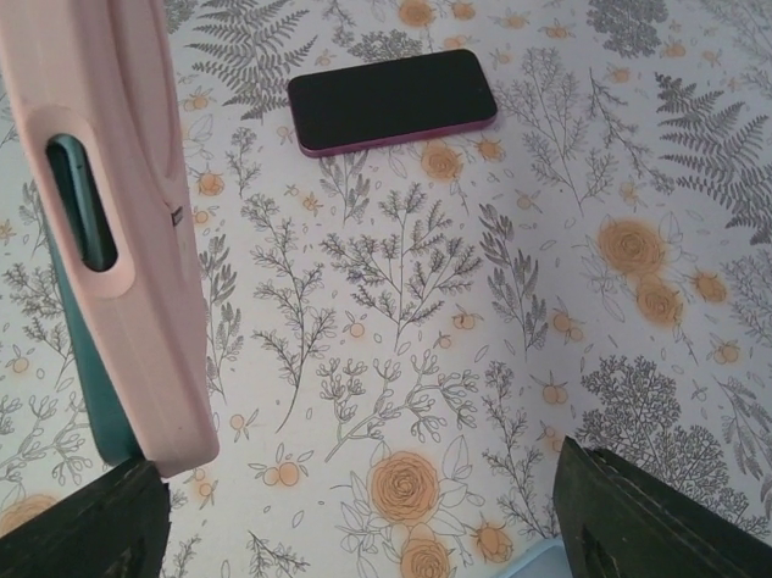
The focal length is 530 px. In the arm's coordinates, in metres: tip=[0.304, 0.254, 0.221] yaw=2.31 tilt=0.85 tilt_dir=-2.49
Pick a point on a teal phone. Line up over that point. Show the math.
Teal phone: pixel (100, 404)
Spot straight below the gripper: (341, 508)
Gap right in the image: about -0.049 m
Gap up in the image: about 0.013 m
Image right, in the arm's axes = (cos(yaw), sin(yaw)) = (cos(2.31), sin(2.31)) = (-0.674, 0.739)
Image up, in the arm's axes = (-sin(yaw), cos(yaw)) = (-0.739, -0.674)
Move = gap right * image right + gap up * image up = -0.049 * (-0.674, 0.739) + 0.013 * (-0.739, -0.674) = (0.023, -0.045) m
New position = tip + move = (0.304, 0.254) + (0.023, -0.045) = (0.327, 0.209) m
Length of the move = sqrt(0.023^2 + (-0.045)^2) = 0.051 m
Lined up before moving (within 0.02 m)? 0.051 >= 0.02, so no
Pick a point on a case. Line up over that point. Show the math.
Case: pixel (106, 220)
Spot straight below the gripper: (341, 508)
Gap right in the image: about -0.043 m
Gap up in the image: about 0.035 m
Image right, in the arm's axes = (cos(yaw), sin(yaw)) = (cos(2.31), sin(2.31)) = (-0.674, 0.739)
Image up, in the arm's axes = (-sin(yaw), cos(yaw)) = (-0.739, -0.674)
Move = gap right * image right + gap up * image up = -0.043 * (-0.674, 0.739) + 0.035 * (-0.739, -0.674) = (0.003, -0.055) m
New position = tip + move = (0.304, 0.254) + (0.003, -0.055) = (0.307, 0.199) m
Length of the move = sqrt(0.003^2 + (-0.055)^2) = 0.055 m
Lined up before moving (within 0.02 m)? 0.055 >= 0.02, so no
